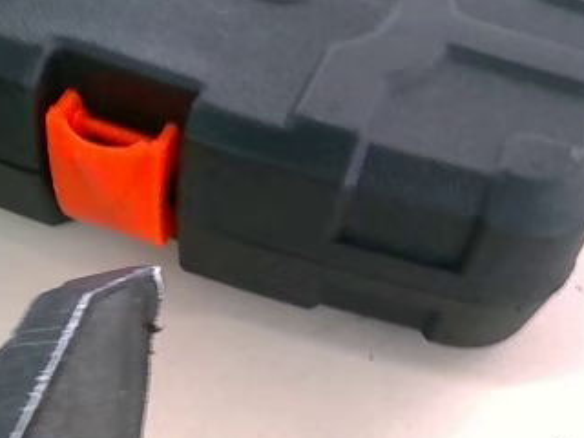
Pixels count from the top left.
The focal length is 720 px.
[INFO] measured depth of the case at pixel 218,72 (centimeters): 17.2
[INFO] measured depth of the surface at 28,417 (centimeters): 6.3
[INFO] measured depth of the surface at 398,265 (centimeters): 17.7
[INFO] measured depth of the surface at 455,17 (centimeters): 20.5
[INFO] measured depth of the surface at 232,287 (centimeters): 20.5
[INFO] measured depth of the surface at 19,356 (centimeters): 7.1
